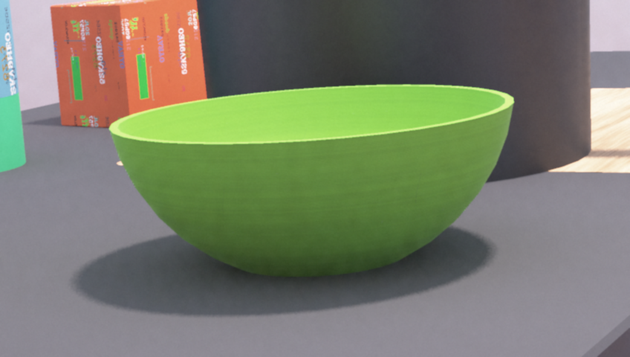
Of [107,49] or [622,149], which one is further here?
[107,49]

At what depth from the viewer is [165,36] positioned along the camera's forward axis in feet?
3.26

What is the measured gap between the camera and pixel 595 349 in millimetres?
436

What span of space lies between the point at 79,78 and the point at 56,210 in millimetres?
301

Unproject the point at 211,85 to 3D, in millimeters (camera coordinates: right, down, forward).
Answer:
(-51, -46, 753)

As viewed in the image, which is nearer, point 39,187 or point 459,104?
point 459,104

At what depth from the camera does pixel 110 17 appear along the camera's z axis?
969 mm

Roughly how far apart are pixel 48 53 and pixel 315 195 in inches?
123.37

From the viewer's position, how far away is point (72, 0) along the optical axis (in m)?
3.54

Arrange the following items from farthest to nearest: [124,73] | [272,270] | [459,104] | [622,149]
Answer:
[124,73], [622,149], [459,104], [272,270]

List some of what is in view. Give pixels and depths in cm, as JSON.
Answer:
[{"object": "bowl", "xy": [317, 180], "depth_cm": 50.0}]

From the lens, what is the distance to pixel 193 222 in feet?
1.74

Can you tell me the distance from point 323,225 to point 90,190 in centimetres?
27.0

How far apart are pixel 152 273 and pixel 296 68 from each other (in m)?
0.17

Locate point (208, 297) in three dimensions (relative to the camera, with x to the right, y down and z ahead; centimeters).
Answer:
(-3.7, 4.1, 52.6)

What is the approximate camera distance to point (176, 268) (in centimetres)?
57.4

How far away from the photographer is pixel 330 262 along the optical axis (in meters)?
0.53

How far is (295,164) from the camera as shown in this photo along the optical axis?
0.50 metres
